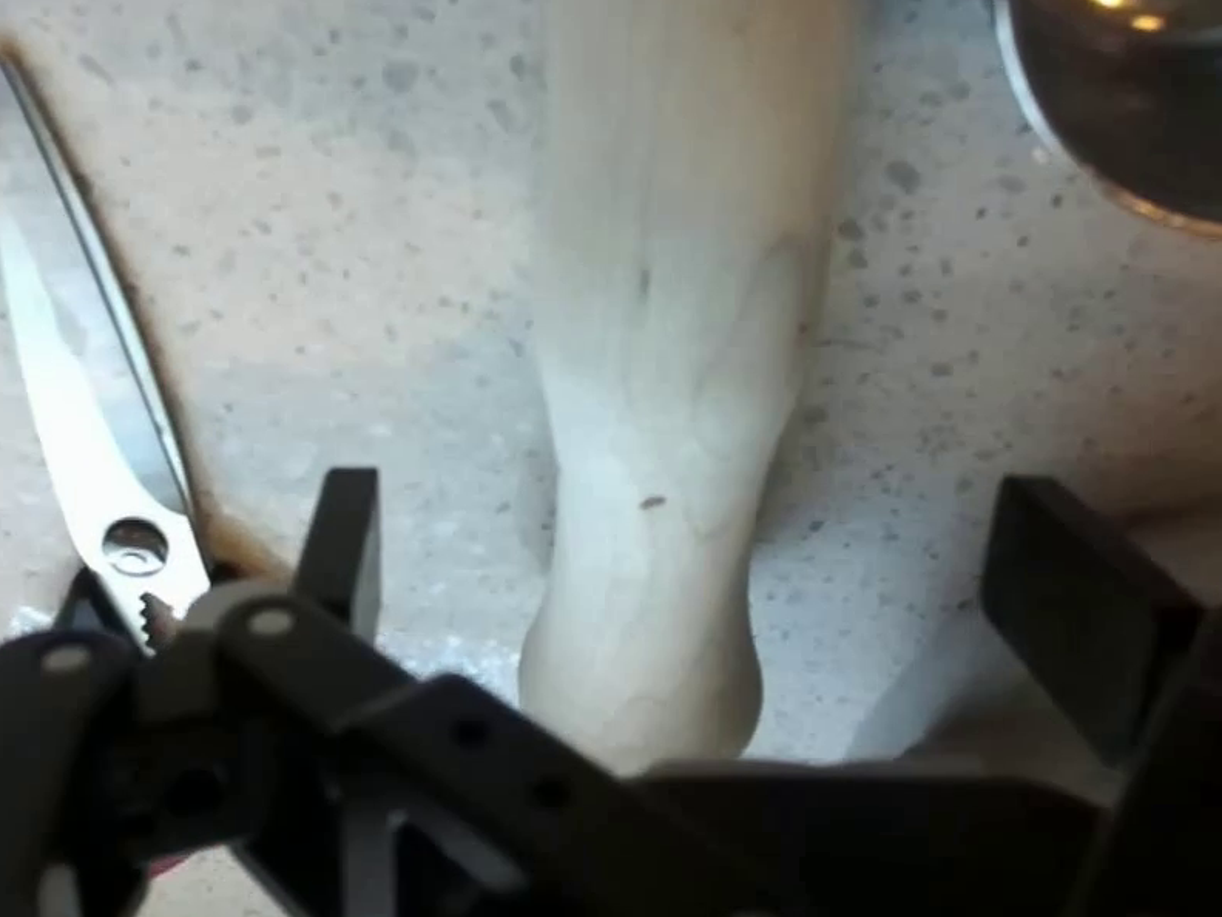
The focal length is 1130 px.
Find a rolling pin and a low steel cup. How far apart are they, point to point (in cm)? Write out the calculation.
Rolling pin: pixel (707, 159), depth ≈ 12.2 cm
Low steel cup: pixel (1216, 128), depth ≈ 13.3 cm
Difference across the image ≈ 6.2 cm
Depth difference = 13.3 − 12.2 = 1.1 cm
Straight-line distance = √(difference across the image² + depth difference²) = √(6.2² + 1.1²) = 6.3 cm
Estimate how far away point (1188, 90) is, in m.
0.137
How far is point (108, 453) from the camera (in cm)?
19.5
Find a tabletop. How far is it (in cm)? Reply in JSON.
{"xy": [337, 190], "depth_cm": 16.7}
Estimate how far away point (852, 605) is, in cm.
22.7
